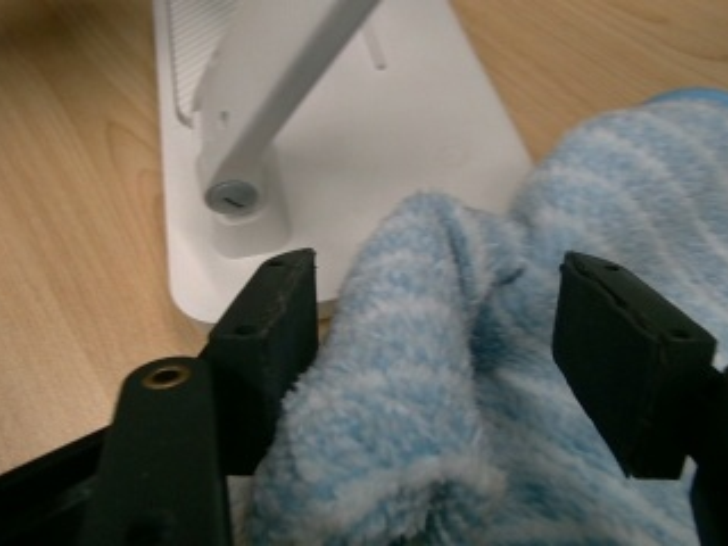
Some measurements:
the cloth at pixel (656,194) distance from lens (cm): 13.4
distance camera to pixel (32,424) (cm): 15.0
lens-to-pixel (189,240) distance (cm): 16.7
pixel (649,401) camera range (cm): 6.9
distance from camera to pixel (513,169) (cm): 17.4
